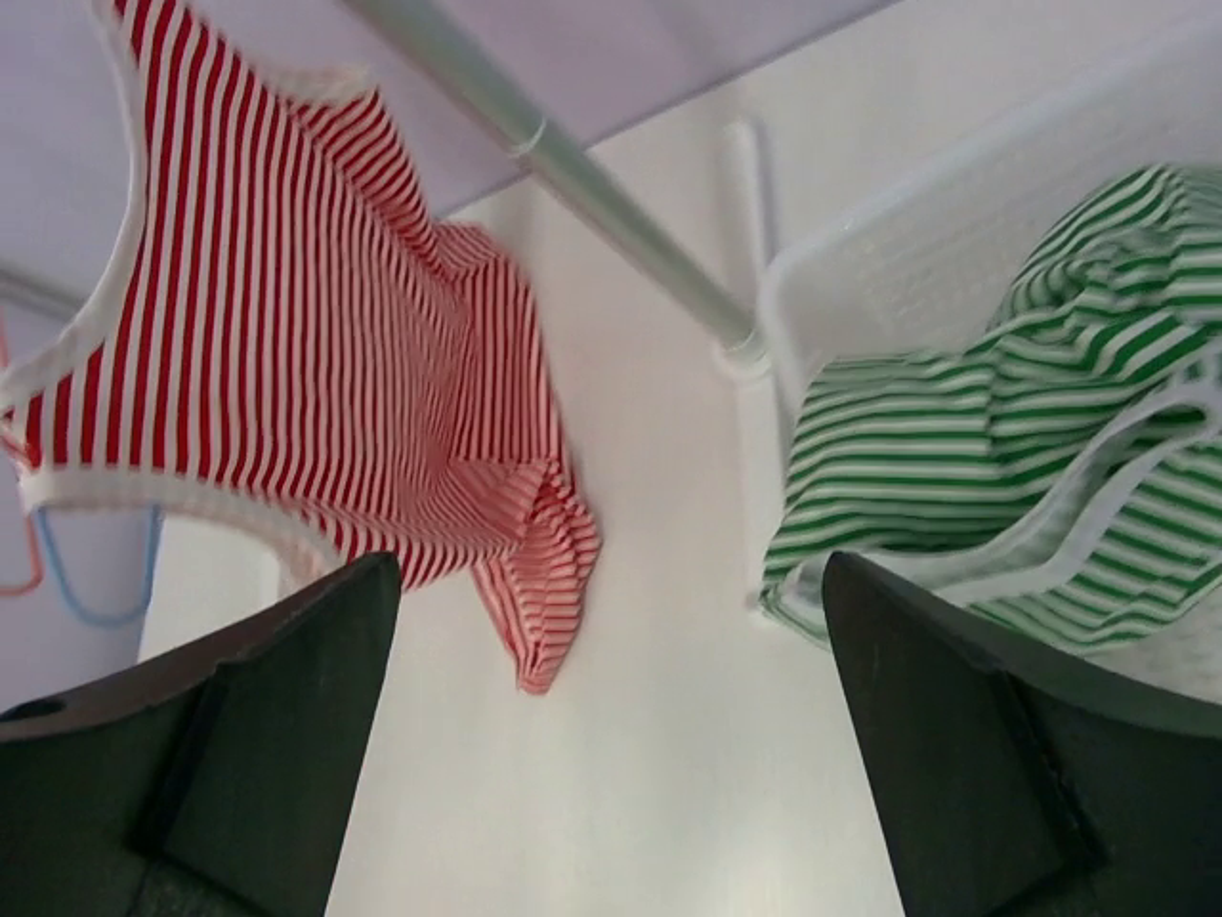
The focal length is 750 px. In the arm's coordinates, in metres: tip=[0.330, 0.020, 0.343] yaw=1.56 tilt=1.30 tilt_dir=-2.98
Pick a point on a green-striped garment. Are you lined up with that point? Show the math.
Green-striped garment: pixel (1028, 472)
Spot straight below the gripper: (920, 688)
Offset right in the image ≈ 0.075 m
Offset up in the image ≈ 0.066 m
Image right, in the arm's axes = (cos(yaw), sin(yaw)) = (cos(1.56), sin(1.56)) = (0.011, 1.000)
Image up, in the arm's axes = (-sin(yaw), cos(yaw)) = (-1.000, 0.011)
Move = offset right · image right + offset up · image up = 0.075 · (0.011, 1.000) + 0.066 · (-1.000, 0.011) = (-0.065, 0.076) m
New position = tip + move = (0.330, 0.020) + (-0.065, 0.076) = (0.265, 0.096) m
Length of the move = √((-0.065)² + 0.076²) = 0.100 m
Lined up (within 0.02 m)? 0.100 ≥ 0.02, so no
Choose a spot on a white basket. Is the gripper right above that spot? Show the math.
White basket: pixel (913, 268)
Spot straight below the gripper: (920, 688)
Offset right in the image ≈ 0.041 m
Offset up in the image ≈ 0.217 m
Image right, in the arm's axes = (cos(yaw), sin(yaw)) = (cos(1.56), sin(1.56)) = (0.011, 1.000)
Image up, in the arm's axes = (-sin(yaw), cos(yaw)) = (-1.000, 0.011)
Move = offset right · image right + offset up · image up = 0.041 · (0.011, 1.000) + 0.217 · (-1.000, 0.011) = (-0.217, 0.043) m
New position = tip + move = (0.330, 0.020) + (-0.217, 0.043) = (0.113, 0.063) m
Length of the move = √((-0.217)² + 0.043²) = 0.221 m
Lined up (within 0.02 m)? 0.221 ≥ 0.02, so no
